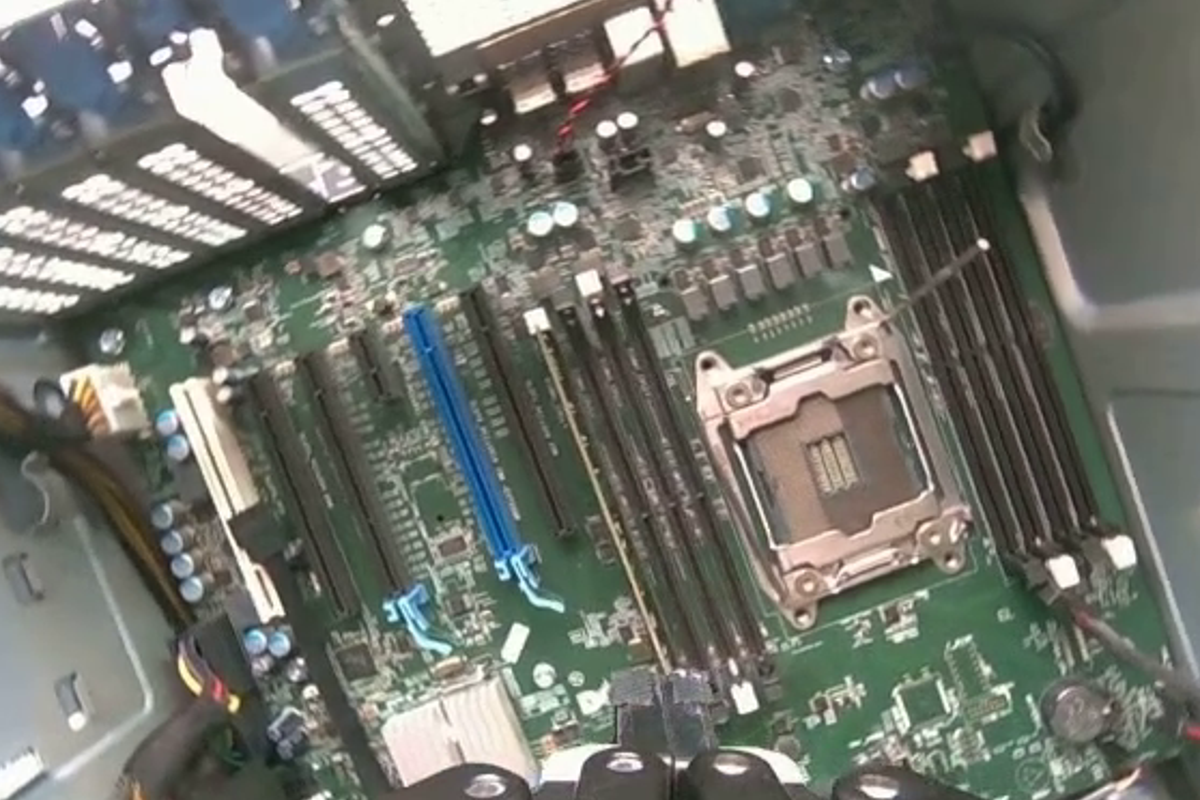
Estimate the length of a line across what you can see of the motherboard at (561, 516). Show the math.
True size: about 30.5 cm
Opposite edges: (243, 643), (1055, 320)
Apparent size = sqrt((1055 - 243)^2 + (643 - 320)^2) = 874 px
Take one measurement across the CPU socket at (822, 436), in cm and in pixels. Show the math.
True size: about 8.3 cm
Opposite edges: (791, 350), (874, 576)
Apparent size = sqrt((874 - 791)^2 + (576 - 350)^2) = 241 px
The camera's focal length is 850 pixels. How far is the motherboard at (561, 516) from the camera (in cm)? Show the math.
Depth = focal length * true size / apparent size = 850 * 30.5 / 874 = 29.7 cm
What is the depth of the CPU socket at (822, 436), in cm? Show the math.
Depth = focal length * true size / apparent size = 850 * 8.3 / 241 = 29.3 cm
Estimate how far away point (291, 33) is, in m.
0.181
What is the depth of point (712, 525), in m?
0.293
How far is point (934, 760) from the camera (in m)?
0.302
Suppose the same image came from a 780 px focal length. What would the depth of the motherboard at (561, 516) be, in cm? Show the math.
Depth = focal length * true size / apparent size = 780 * 30.5 / 874 = 27.2 cm
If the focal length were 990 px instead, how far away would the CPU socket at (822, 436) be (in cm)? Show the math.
Depth = focal length * true size / apparent size = 990 * 8.3 / 241 = 34.1 cm
